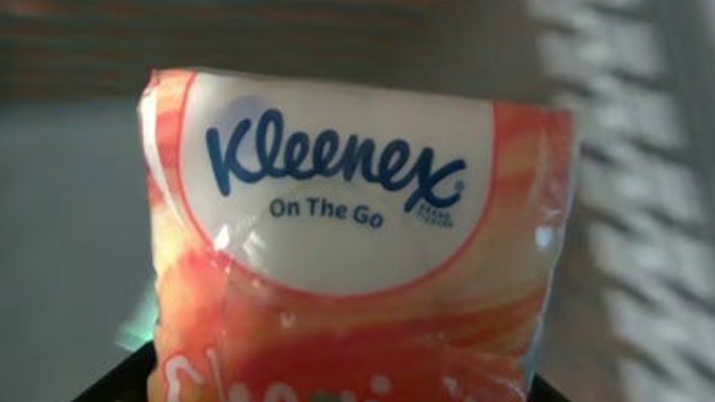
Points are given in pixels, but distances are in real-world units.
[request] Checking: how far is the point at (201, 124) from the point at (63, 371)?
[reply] I'd say 305 mm.
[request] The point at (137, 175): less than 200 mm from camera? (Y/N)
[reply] N
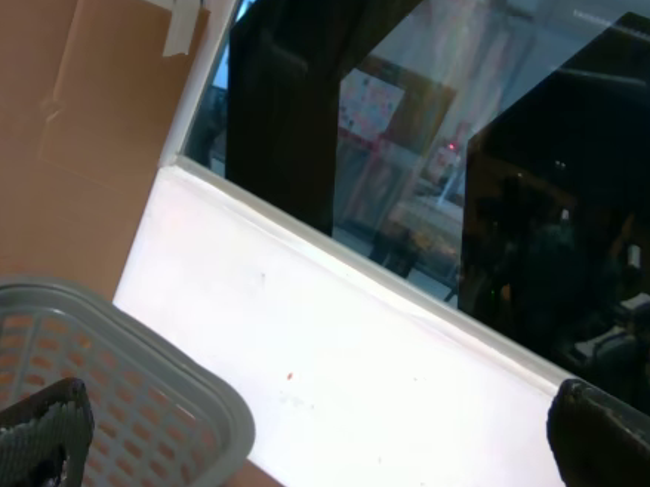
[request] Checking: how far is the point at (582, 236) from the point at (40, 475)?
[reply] I'd say 663 mm.
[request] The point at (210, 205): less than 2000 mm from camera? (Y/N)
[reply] Y
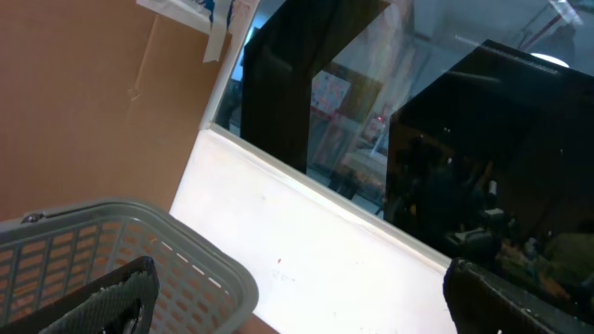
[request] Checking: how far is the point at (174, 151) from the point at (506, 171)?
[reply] I'd say 739 mm.
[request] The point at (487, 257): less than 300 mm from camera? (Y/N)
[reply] N
